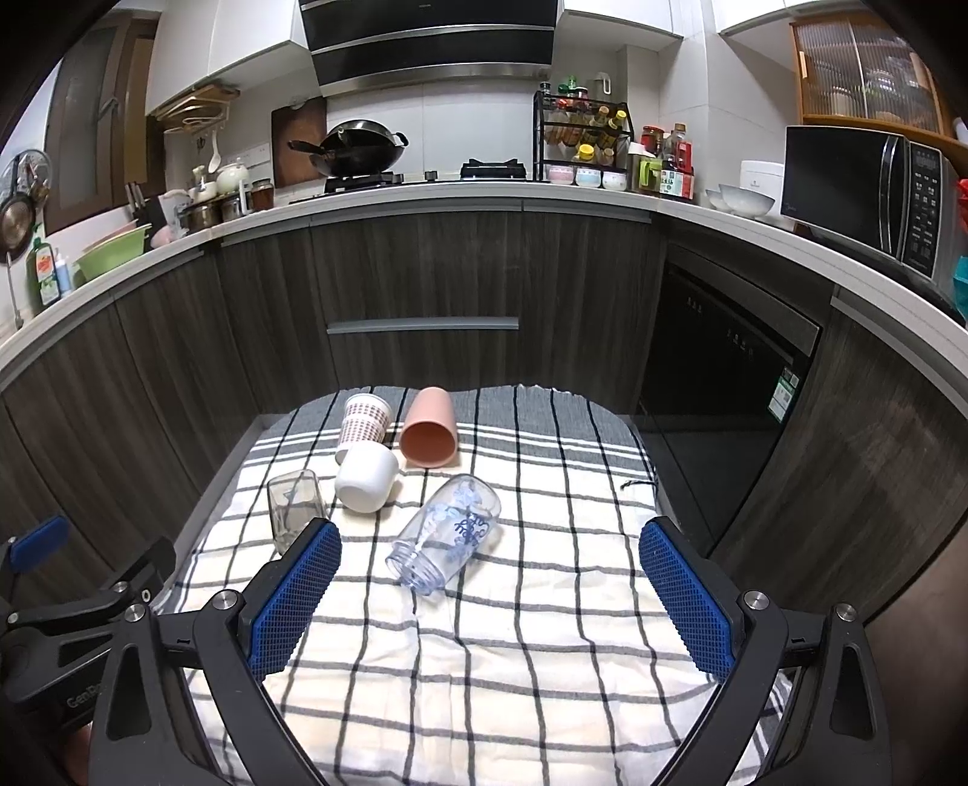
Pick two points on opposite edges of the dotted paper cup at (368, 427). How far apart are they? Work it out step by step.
Physical size ~ 6.4 cm
Edges: (341, 421), (386, 431)
Size in the image = sqrt((386 - 341)**2 + (431 - 421)**2) = 46 px
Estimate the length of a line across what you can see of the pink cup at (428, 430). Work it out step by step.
Physical size ~ 11.8 cm
Edges: (428, 387), (428, 468)
Size in the image = 468 - 387 = 81 px
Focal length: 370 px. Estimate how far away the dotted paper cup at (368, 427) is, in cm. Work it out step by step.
Depth = focal length * physical size / size in the image = 370 * 6.4 / 46 = 51.5 cm
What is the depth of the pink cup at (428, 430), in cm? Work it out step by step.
Depth = focal length * physical size / size in the image = 370 * 11.8 / 81 = 53.9 cm
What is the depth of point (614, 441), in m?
0.539
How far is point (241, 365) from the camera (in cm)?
115.2
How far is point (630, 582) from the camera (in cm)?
34.6
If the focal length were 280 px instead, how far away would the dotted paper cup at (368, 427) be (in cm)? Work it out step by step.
Depth = focal length * physical size / size in the image = 280 * 6.4 / 46 = 39.0 cm
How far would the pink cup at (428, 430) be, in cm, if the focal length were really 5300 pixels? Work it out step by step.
Depth = focal length * physical size / size in the image = 5300 * 11.8 / 81 = 772.1 cm
